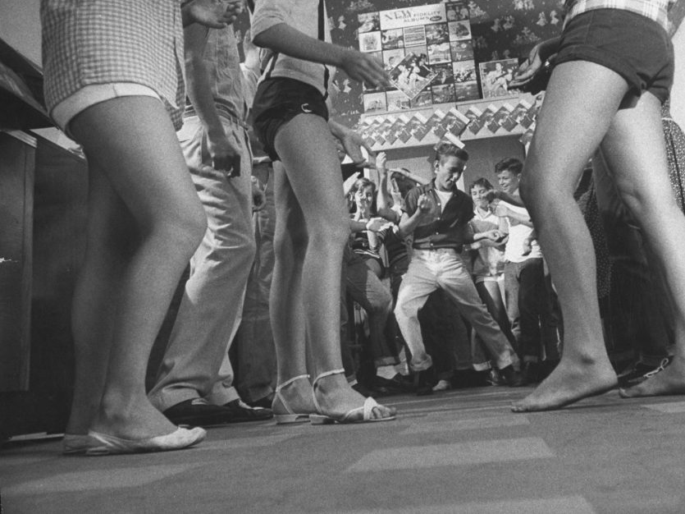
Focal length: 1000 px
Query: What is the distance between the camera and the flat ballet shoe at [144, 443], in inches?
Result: 74.1
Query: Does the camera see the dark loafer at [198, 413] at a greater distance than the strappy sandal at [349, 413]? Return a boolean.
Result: true
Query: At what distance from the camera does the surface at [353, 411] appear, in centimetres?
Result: 221.5
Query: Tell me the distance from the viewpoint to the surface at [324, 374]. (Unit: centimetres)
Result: 228.9
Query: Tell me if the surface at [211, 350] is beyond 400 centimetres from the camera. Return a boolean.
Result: false
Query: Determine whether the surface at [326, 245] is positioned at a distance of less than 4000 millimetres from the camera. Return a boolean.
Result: true
